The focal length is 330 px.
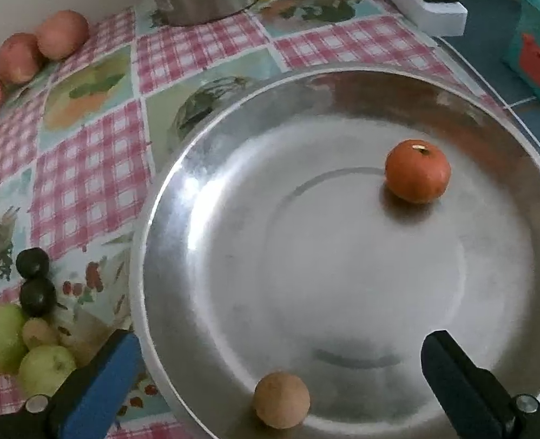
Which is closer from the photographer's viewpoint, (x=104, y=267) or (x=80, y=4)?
(x=104, y=267)

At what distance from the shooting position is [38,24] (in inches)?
13.28

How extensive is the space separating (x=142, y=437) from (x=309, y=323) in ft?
0.38

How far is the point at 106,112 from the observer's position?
26.7 centimetres

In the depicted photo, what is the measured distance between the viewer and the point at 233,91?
0.25 m

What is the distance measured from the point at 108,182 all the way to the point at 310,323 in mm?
177

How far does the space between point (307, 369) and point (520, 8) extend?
47.3 centimetres

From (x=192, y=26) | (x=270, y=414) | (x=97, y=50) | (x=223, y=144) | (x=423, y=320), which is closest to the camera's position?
(x=270, y=414)

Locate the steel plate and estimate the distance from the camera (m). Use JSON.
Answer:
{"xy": [194, 169], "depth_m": 0.188}

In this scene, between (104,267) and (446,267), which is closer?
(446,267)

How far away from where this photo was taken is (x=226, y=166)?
200 millimetres

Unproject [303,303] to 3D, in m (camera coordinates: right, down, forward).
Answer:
(0.018, 0.044, 0.169)

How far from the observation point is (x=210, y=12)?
300 millimetres

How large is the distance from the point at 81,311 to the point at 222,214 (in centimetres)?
11.5

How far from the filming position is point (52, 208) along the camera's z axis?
23.2cm

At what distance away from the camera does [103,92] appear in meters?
0.28

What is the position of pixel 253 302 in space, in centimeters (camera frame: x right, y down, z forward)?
(-0.9, 4.4, 17.2)

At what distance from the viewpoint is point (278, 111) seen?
20.2 centimetres
